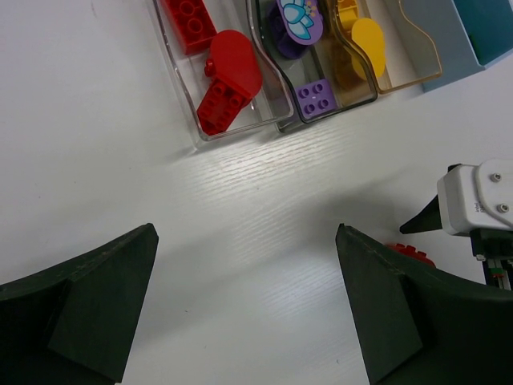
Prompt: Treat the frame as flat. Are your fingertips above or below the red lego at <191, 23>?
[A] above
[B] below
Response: [B]

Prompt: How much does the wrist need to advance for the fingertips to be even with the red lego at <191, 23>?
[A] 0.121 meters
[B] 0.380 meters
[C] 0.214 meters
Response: [C]

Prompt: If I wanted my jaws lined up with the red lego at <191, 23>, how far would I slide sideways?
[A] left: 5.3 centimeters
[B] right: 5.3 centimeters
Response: [A]

